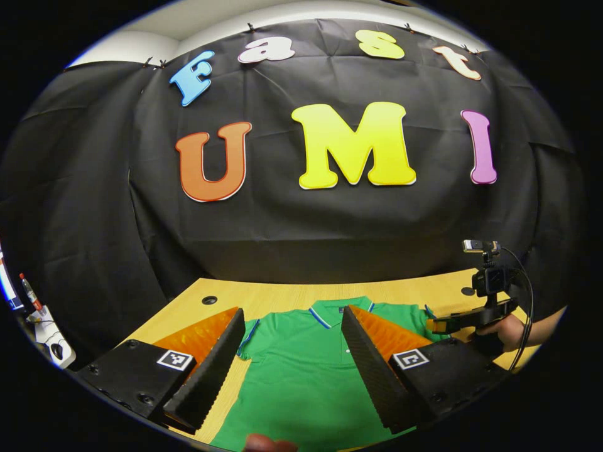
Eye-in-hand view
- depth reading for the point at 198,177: 23 in.
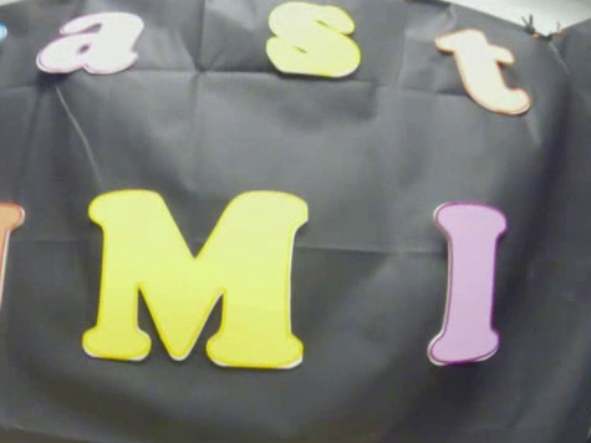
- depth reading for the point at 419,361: 24 in.
